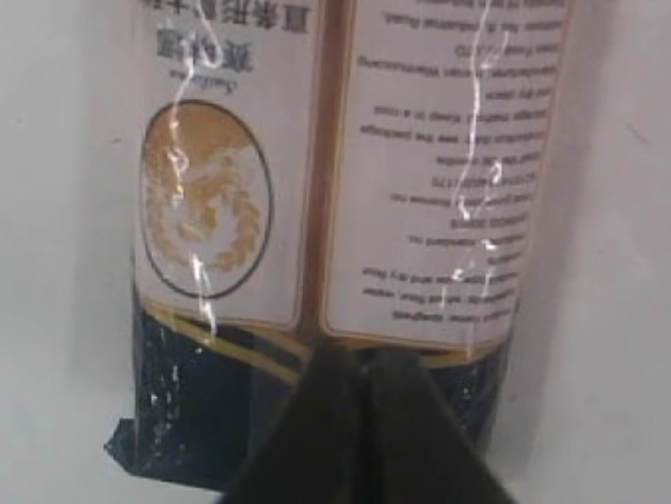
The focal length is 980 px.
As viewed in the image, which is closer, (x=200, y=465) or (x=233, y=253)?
(x=233, y=253)

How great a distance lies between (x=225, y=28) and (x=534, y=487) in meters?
0.149

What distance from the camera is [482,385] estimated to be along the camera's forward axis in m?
0.218

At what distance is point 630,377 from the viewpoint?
0.242 m

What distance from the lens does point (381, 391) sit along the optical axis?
0.343ft

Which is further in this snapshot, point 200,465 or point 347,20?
point 200,465

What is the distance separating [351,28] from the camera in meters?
0.178

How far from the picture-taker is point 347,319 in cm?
20.7

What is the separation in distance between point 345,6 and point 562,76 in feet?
0.190

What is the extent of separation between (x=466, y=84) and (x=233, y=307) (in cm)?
6.9

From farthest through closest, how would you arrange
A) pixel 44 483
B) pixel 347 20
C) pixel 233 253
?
pixel 44 483, pixel 233 253, pixel 347 20

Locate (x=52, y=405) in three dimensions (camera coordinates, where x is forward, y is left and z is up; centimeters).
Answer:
(27.1, 7.6, -4.1)

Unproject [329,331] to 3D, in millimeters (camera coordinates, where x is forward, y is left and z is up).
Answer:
(209, 1, -17)

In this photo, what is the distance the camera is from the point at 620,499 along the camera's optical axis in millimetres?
260

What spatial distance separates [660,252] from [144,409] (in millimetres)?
123

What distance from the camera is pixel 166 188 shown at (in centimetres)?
20.3

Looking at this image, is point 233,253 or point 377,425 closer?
point 377,425

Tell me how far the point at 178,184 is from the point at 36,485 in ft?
0.415

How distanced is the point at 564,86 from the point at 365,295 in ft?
0.205

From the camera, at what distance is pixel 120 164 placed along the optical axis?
0.234 m

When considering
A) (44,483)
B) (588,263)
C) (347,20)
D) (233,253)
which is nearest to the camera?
(347,20)

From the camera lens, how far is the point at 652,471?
254 mm

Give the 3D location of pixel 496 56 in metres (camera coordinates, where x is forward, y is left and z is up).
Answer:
(0.180, -0.030, 0.036)
